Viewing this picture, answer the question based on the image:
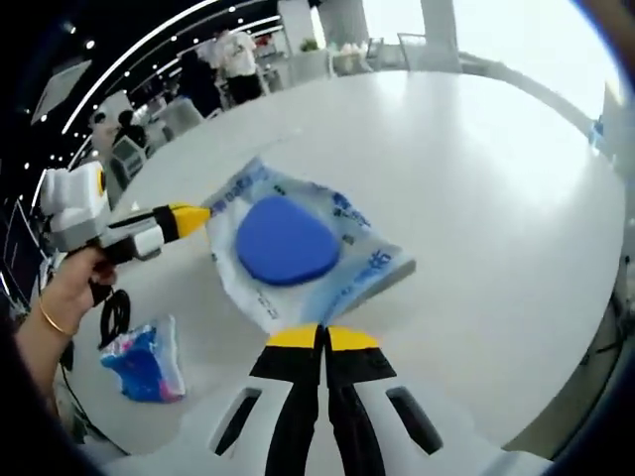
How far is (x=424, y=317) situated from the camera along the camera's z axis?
0.494 ft

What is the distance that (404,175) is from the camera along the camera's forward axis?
0.262m

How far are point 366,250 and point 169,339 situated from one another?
23.5cm

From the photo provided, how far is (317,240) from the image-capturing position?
0.167 metres

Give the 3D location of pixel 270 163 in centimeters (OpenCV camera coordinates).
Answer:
(-9.0, -12.6, 35.0)

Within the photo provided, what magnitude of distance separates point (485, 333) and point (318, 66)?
2206 millimetres

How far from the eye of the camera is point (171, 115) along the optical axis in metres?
1.673

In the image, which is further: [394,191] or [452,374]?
[394,191]

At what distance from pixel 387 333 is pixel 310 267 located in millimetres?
83

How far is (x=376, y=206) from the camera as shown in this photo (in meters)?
0.236

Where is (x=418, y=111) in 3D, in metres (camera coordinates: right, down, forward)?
(0.228, -0.290, 0.399)

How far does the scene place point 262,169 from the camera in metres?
0.224

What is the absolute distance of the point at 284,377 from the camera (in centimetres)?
6.3

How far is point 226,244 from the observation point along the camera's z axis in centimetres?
19.6

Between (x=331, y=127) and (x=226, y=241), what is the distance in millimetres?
327

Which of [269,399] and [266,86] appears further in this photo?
[266,86]

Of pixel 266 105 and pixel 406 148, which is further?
pixel 266 105
